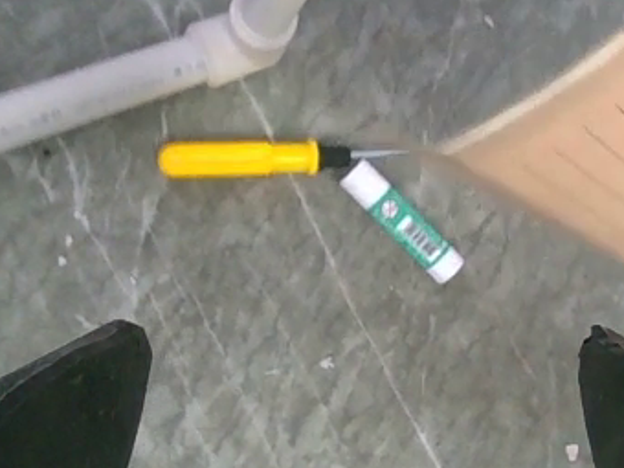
Of the two, the spot at pixel <454, 318> and the spot at pixel <140, 395>, the farther is the spot at pixel <454, 318>.
The spot at pixel <454, 318> lies at a distance from the spot at pixel <283, 373> of about 10.3 cm.
As the crow flies, the spot at pixel <28, 22> to the spot at pixel <551, 412> is 35.8 cm.
The Euclidean distance from the spot at pixel <65, 309> to the spot at pixel <50, 303> measures 0.7 cm.
